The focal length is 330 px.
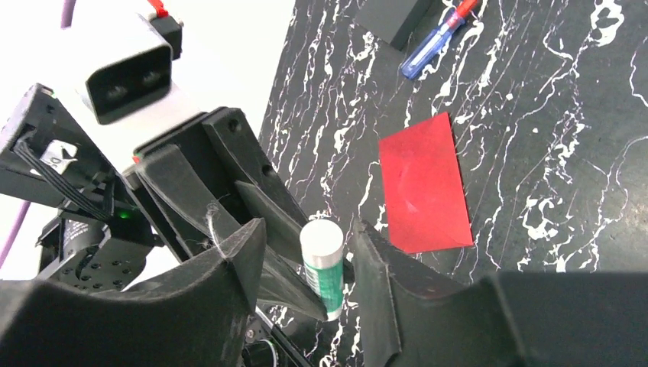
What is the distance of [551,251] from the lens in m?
0.31

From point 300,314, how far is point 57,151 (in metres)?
0.45

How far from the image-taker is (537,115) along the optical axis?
0.34 metres

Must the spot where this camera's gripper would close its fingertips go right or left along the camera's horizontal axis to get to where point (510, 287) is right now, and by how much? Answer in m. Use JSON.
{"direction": "right", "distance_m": 0.027}

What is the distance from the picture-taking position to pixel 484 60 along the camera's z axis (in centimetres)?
38.5

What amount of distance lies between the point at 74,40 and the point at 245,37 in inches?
24.75

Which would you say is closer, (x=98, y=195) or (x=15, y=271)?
(x=98, y=195)

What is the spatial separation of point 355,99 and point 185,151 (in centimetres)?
39.1

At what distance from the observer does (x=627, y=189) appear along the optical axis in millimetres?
278

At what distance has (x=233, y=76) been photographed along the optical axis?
71.5 cm

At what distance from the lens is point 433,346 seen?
52mm

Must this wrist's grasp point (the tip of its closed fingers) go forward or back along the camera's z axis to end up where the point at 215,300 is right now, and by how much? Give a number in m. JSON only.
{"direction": "back", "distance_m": 0.071}

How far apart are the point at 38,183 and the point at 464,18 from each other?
0.46m

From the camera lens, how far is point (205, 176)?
19.4 cm

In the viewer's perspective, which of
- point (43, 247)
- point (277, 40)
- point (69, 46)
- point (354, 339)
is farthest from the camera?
point (277, 40)

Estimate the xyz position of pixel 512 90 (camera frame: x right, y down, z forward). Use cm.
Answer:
(20.4, -10.5, 35.8)

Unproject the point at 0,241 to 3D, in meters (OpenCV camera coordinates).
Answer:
(-0.549, 0.092, 0.556)

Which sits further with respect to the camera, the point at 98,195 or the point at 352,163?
the point at 352,163

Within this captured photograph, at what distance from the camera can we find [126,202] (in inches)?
10.24

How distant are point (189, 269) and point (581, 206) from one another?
343 millimetres

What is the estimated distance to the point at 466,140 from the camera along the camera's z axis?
388mm

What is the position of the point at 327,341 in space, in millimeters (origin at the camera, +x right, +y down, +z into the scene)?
(4, 237, 507)

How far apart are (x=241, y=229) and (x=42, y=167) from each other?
160 millimetres

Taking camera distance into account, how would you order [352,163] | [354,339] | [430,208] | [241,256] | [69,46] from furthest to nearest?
1. [352,163]
2. [354,339]
3. [430,208]
4. [69,46]
5. [241,256]

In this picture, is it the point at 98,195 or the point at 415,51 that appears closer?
the point at 98,195

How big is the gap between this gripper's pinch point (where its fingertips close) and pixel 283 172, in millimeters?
508

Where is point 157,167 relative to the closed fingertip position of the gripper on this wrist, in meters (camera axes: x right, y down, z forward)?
(-0.075, -0.027, 0.015)
